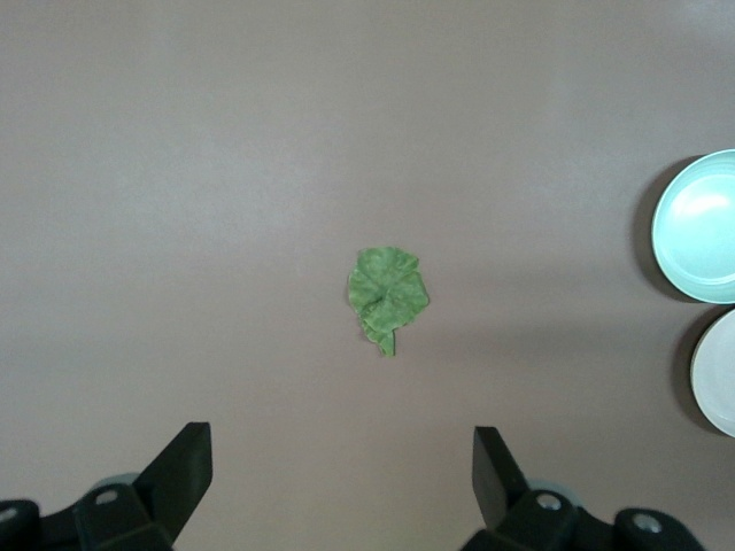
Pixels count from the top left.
**Question:** State the up/down offset of the leaf at pixel (386, 287) from the gripper's pointing line in the gripper's own frame.
**Answer:** 14 millimetres up.

**Question:** Sideways adjustment for the leaf at pixel (386, 287)?
Options: 30 millimetres to the right | 30 millimetres to the left
**Answer:** 30 millimetres to the right

**Question:** Camera distance of the leaf at pixel (386, 287)?
Options: 1271 millimetres | 283 millimetres | 600 millimetres
**Answer:** 600 millimetres

